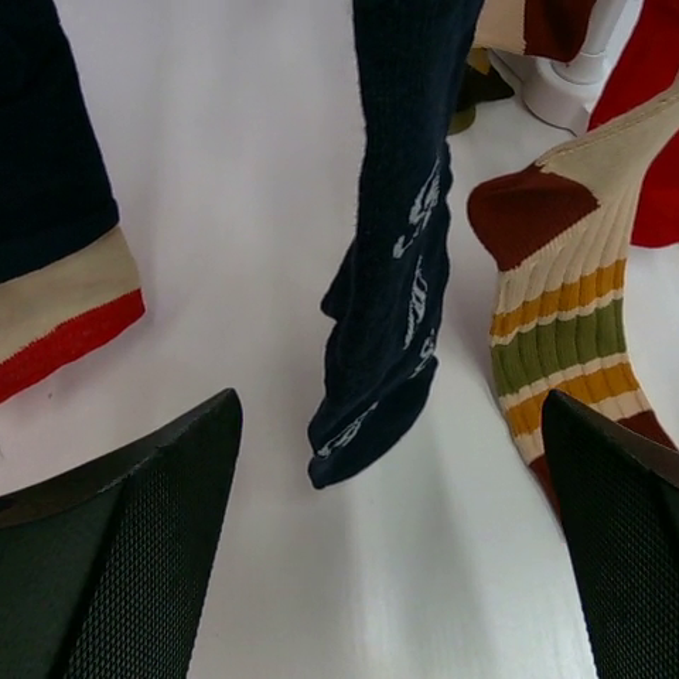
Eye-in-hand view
If the gripper shifted slightly left, as seen from its camera, would its distance to the striped sock at <553, 222> become larger or smaller? Larger.
From the camera's viewpoint, should the striped sock at <553, 222> be moved left or right to close the sideways gap to the navy sock at <412, 43>? Left.
